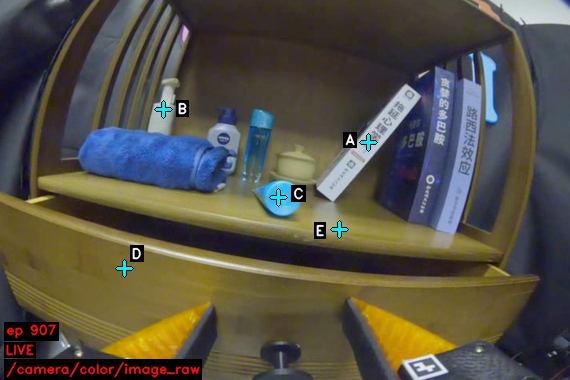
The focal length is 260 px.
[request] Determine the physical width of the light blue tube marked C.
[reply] I'd put it at 1.3 inches.
